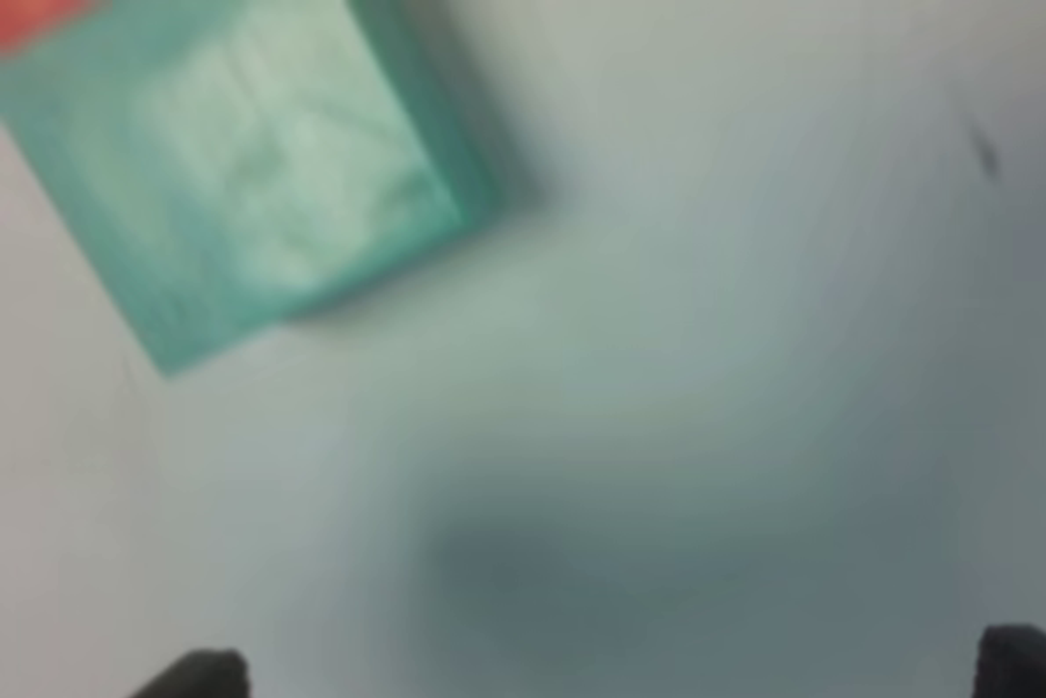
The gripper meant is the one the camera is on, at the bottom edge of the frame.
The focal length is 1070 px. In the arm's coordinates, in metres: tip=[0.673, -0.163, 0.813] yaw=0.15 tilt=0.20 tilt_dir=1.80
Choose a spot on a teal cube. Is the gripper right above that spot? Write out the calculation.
Teal cube: at (246, 157)
Spot straight below the gripper: (580, 597)
Gap right in the image ≈ -0.041 m
Gap up in the image ≈ 0.058 m
Image right, in the arm's axes = (cos(yaw), sin(yaw)) = (cos(0.15), sin(0.15)) = (0.989, 0.149)
Image up, in the arm's axes = (-sin(yaw), cos(yaw)) = (-0.149, 0.989)
Move = gap right × image right + gap up × image up = -0.041 × (0.989, 0.149) + 0.058 × (-0.149, 0.989) = (-0.049, 0.051) m
New position = tip + move = (0.673, -0.163) + (-0.049, 0.051) = (0.624, -0.112) m
Distance to move = √((-0.049)² + 0.051²) = 0.071 m
Lined up (within 0.02 m)? 0.071 ≥ 0.02, so no
